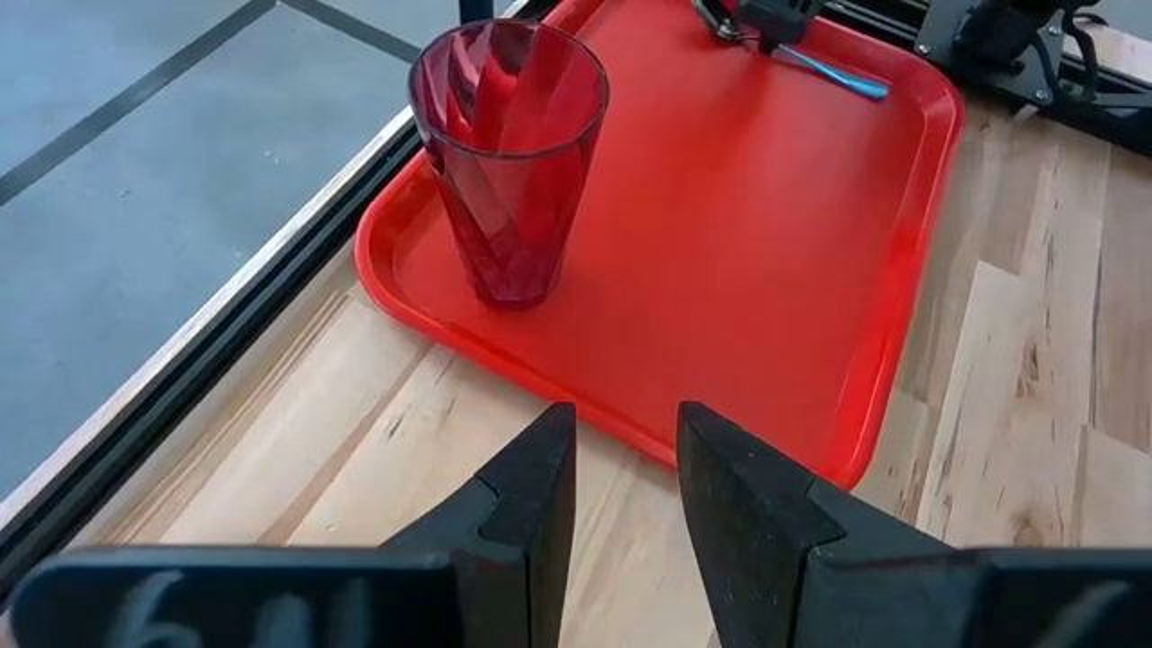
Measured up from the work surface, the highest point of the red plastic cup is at 0.156 m.
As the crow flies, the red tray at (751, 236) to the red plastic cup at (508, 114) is 0.212 m.
